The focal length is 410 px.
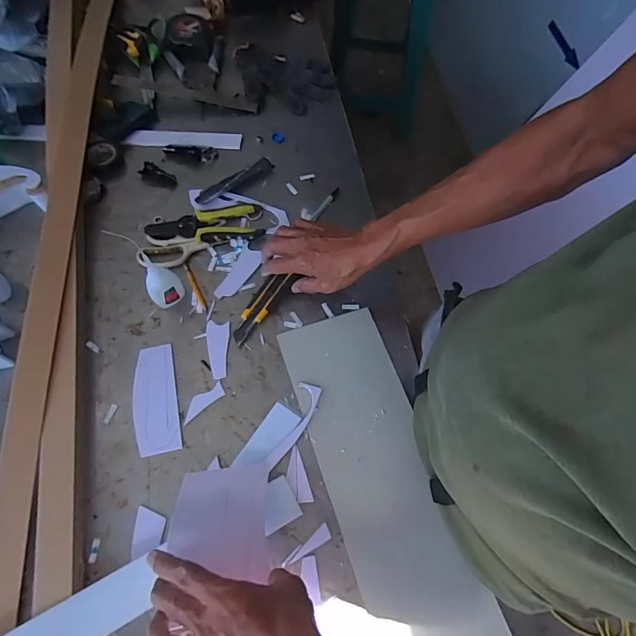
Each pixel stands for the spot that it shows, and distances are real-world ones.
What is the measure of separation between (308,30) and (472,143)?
1.116 m

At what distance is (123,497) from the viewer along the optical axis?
1.601 ft

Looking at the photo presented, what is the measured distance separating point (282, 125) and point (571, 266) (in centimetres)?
58.5

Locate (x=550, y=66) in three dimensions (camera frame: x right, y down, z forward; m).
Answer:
(0.823, -0.891, 1.457)

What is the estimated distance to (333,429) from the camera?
0.523m

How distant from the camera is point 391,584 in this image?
0.463 metres

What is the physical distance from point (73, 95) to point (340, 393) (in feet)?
2.137

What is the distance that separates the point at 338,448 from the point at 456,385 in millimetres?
217

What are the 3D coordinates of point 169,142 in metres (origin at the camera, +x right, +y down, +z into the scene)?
(-0.254, -0.300, 0.703)

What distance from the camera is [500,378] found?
30.4 centimetres

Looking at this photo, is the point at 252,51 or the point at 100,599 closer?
the point at 100,599

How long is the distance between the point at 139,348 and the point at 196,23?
629 mm

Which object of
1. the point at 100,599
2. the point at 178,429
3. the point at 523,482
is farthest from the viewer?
the point at 178,429

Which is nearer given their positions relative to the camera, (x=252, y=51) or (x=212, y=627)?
(x=212, y=627)

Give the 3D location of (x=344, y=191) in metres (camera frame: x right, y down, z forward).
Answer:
(0.044, -0.210, 0.681)

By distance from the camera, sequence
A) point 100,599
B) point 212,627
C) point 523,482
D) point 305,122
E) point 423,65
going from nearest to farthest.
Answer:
1. point 523,482
2. point 212,627
3. point 100,599
4. point 305,122
5. point 423,65

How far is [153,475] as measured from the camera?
49.9cm

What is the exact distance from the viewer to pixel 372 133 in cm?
169.1

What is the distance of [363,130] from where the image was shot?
5.514ft

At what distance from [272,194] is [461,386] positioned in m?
0.464

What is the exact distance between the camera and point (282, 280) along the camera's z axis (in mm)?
583

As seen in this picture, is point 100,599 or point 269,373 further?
point 269,373

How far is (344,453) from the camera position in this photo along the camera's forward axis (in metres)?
0.514
